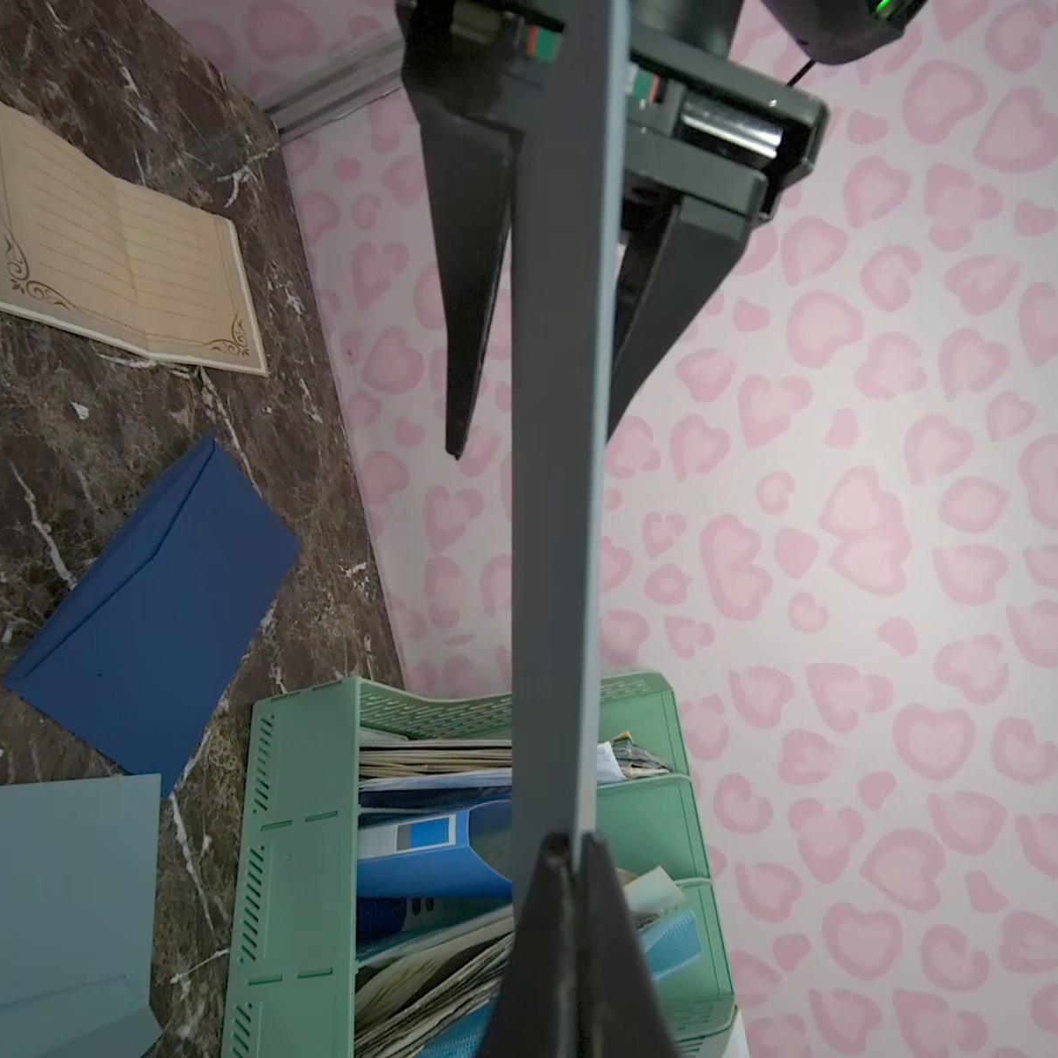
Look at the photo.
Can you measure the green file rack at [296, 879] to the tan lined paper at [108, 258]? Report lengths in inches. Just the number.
16.2

